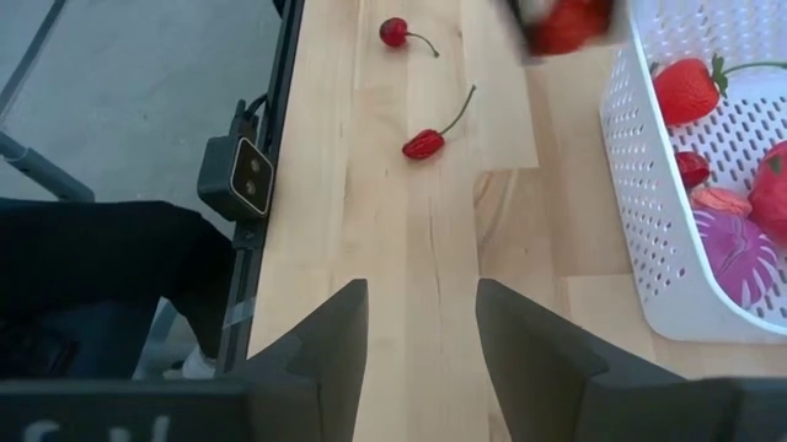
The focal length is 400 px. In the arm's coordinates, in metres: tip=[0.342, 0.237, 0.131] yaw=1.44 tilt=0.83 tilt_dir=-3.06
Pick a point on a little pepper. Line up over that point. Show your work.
Little pepper: at (423, 145)
Spot straight below the gripper: (462, 356)
Offset right in the picture ≈ -0.016 m
Offset up in the picture ≈ 0.144 m
Picture right, in the arm's axes = (cos(yaw), sin(yaw)) = (cos(1.44), sin(1.44)) = (0.130, 0.991)
Picture up, in the arm's axes = (-sin(yaw), cos(yaw)) = (-0.991, 0.130)
Move = offset right × picture right + offset up × picture up = -0.016 × (0.130, 0.991) + 0.144 × (-0.991, 0.130) = (-0.145, 0.003) m
New position = tip + move = (0.342, 0.237) + (-0.145, 0.003) = (0.197, 0.240) m
Length of the move = √((-0.145)² + 0.003²) = 0.145 m
Lined up before the move (within 0.02 m)? 0.145 ≥ 0.02, so no
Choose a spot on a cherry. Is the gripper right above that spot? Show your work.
Cherry: at (394, 30)
Spot straight below the gripper: (462, 356)
Offset right in the picture ≈ -0.036 m
Offset up in the picture ≈ 0.261 m
Picture right, in the arm's axes = (cos(yaw), sin(yaw)) = (cos(1.44), sin(1.44)) = (0.130, 0.991)
Picture up, in the arm's axes = (-sin(yaw), cos(yaw)) = (-0.991, 0.130)
Move = offset right × picture right + offset up × picture up = -0.036 × (0.130, 0.991) + 0.261 × (-0.991, 0.130) = (-0.263, -0.002) m
New position = tip + move = (0.342, 0.237) + (-0.263, -0.002) = (0.079, 0.235) m
Length of the move = √((-0.263)² + (-0.002)²) = 0.263 m
Lined up (within 0.02 m)? 0.263 ≥ 0.02, so no
